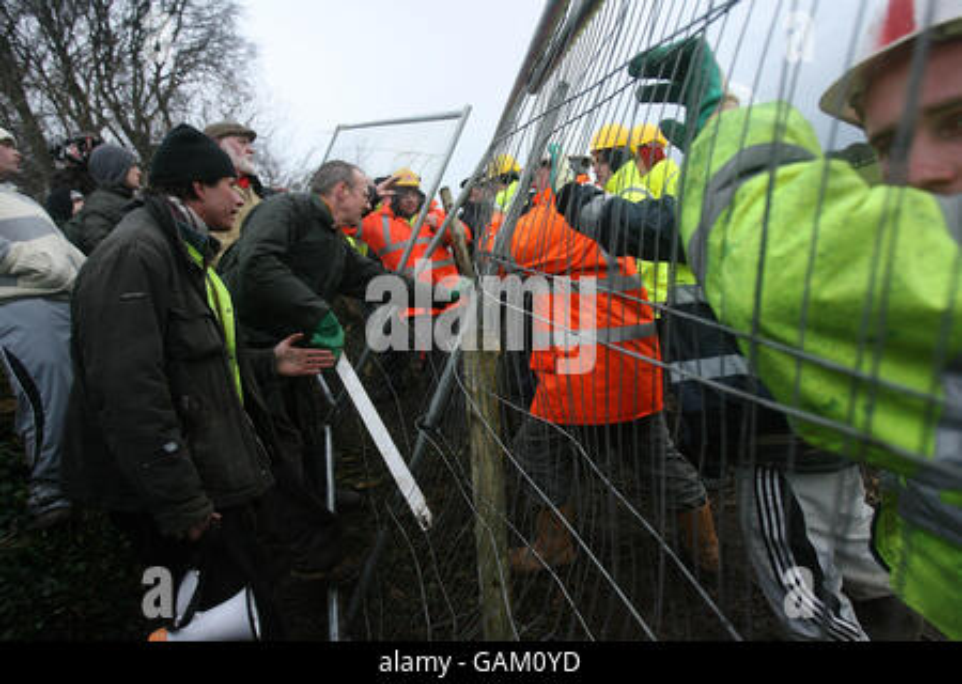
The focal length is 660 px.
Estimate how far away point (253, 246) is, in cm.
283.2
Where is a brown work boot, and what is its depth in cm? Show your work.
Position in the image: (700, 537)
Edge pixels: (693, 509), (710, 571)
Size in pixels = sqrt((710 - 693)^2 + (571 - 509)^2) = 64 px
Actual size ≈ 24.9 cm
Depth = focal length * actual size / size in pixels = 660 * 24.9 / 64 = 256.8 cm
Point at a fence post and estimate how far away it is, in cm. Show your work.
Position in the image: (488, 482)
Edge pixels: (475, 293), (497, 640)
Size in pixels = sqrt((497 - 475)^2 + (640 - 293)^2) = 348 px
Actual size ≈ 102.2 cm
Depth = focal length * actual size / size in pixels = 660 * 102.2 / 348 = 193.8 cm
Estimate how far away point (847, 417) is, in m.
0.905
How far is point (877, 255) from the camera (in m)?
0.854
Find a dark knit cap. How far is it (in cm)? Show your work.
Position in the image: (189, 159)
Edge pixels: (154, 159), (231, 163)
Size in pixels = sqrt((231 - 154)^2 + (163 - 159)^2) = 77 px
Actual size ≈ 25.9 cm
Depth = focal length * actual size / size in pixels = 660 * 25.9 / 77 = 222.0 cm
